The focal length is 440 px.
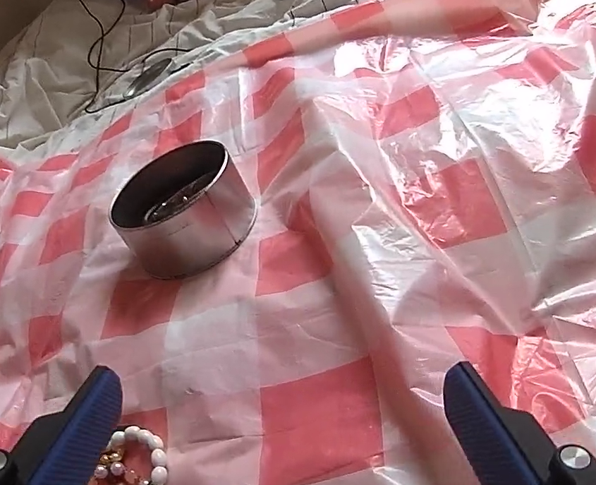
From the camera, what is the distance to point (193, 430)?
0.198m

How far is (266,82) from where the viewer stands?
42.8 centimetres

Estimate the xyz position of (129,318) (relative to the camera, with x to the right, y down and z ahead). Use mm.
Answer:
(-111, 49, 269)

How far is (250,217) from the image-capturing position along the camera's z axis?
0.987 feet

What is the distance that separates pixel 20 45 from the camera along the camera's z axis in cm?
73.4

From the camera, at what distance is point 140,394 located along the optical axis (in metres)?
0.224

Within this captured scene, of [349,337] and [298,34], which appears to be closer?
[349,337]

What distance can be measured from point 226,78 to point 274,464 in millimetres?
424

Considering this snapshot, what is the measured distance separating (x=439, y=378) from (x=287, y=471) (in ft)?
0.246

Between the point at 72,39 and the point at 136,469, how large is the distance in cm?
87.4

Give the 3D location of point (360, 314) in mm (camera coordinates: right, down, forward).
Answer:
(28, 33, 195)

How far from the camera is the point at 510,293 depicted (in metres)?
0.187

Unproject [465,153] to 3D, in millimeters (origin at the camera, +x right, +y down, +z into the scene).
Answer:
(102, -54, 246)

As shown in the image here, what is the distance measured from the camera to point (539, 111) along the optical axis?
24.3 centimetres

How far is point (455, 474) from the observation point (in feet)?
0.404

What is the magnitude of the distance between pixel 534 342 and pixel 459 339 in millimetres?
40

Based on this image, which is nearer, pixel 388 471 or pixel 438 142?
pixel 388 471

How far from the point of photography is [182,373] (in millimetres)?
222

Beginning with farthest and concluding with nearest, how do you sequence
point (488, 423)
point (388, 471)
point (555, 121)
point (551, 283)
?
point (555, 121) → point (551, 283) → point (388, 471) → point (488, 423)

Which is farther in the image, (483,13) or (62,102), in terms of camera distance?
(62,102)

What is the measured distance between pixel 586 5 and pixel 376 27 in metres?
0.236

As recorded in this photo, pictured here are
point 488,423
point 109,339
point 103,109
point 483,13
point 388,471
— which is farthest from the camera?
point 103,109

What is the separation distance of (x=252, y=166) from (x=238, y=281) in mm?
126
